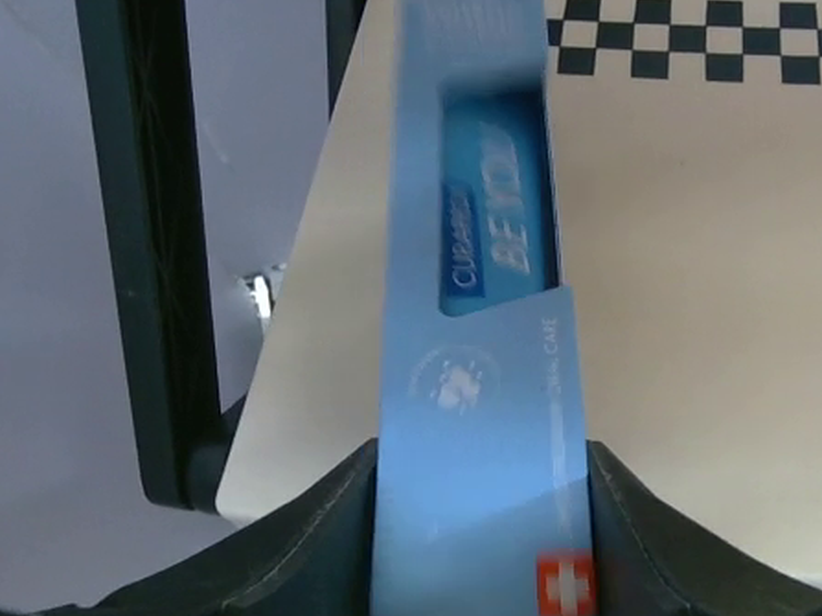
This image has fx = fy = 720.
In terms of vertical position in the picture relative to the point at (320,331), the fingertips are further down.
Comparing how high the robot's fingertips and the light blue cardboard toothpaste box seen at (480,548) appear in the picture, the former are higher.
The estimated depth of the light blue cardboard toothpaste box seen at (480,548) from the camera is 12cm.
